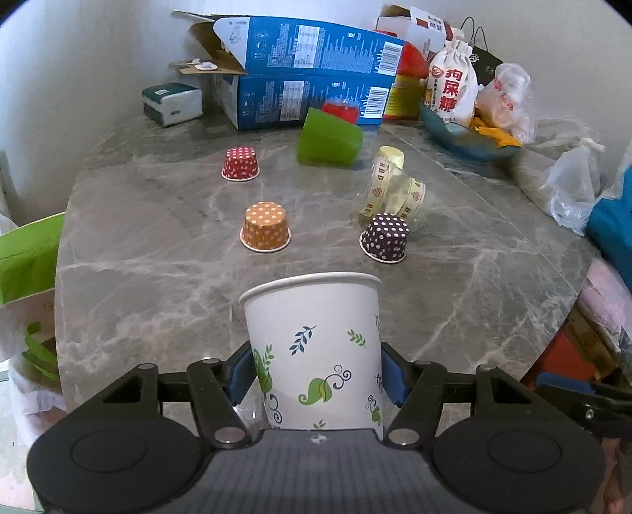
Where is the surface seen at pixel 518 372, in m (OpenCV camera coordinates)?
(0.189, 0.085, 0.216)

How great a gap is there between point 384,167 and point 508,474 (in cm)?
28.1

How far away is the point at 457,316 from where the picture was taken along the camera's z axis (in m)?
0.250

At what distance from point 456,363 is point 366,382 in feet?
0.471

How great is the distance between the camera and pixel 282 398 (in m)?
0.112

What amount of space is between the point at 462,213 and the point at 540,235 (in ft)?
0.552

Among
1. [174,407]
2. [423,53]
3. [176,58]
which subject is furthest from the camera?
[423,53]

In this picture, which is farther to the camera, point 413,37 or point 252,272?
point 413,37

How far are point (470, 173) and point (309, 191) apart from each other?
336mm

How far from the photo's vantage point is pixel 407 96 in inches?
21.95

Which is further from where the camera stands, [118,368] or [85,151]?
[85,151]

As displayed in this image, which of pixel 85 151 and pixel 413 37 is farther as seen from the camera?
pixel 413 37

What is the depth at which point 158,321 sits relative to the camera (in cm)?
20.7

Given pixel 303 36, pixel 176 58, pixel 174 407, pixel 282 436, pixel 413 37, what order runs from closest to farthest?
1. pixel 282 436
2. pixel 174 407
3. pixel 303 36
4. pixel 176 58
5. pixel 413 37

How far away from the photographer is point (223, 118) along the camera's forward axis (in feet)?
1.583

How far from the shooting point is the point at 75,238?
24.9 centimetres

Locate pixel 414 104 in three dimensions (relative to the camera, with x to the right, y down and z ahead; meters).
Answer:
(0.237, -0.421, 0.583)

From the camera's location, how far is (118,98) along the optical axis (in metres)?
0.445

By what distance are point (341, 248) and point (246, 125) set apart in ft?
1.022

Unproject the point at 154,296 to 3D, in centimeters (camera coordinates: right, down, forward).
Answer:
(-13.5, 1.3, 22.1)

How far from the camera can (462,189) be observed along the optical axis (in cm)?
41.8

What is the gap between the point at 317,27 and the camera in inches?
13.33

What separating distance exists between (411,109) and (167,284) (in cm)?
65.4
